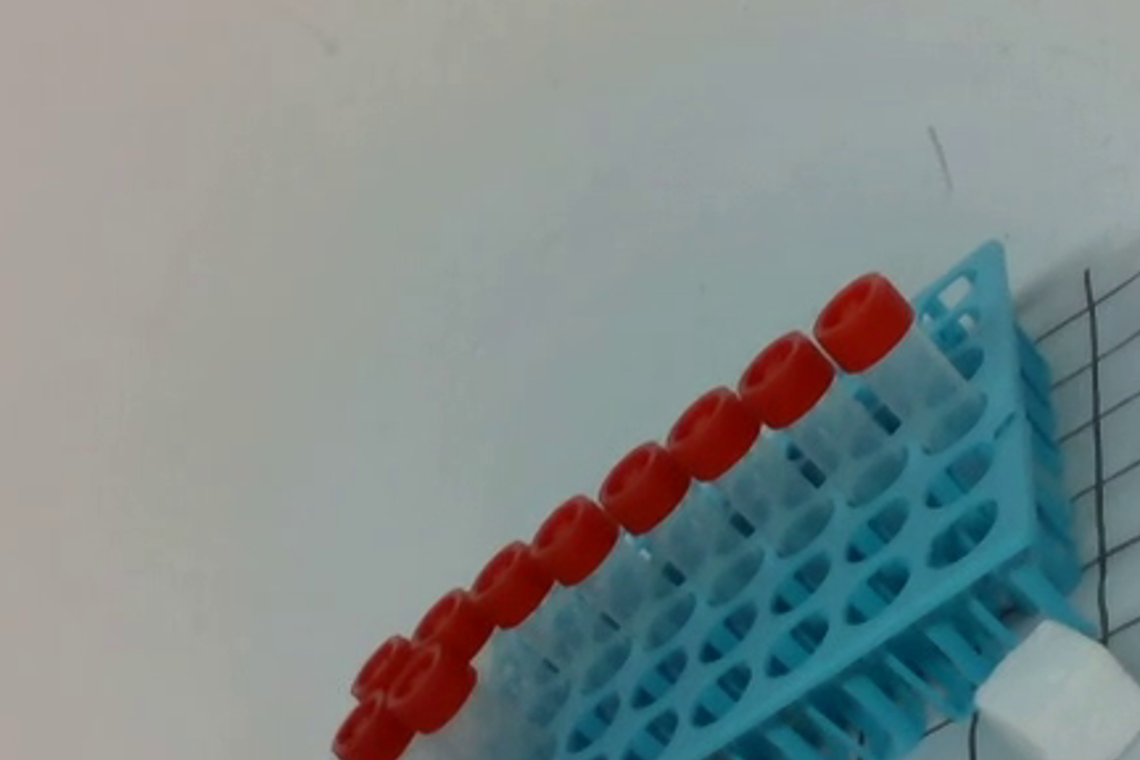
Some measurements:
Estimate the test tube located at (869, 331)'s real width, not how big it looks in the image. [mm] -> 22
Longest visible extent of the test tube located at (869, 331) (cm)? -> 5.7
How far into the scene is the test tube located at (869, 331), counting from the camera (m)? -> 0.460
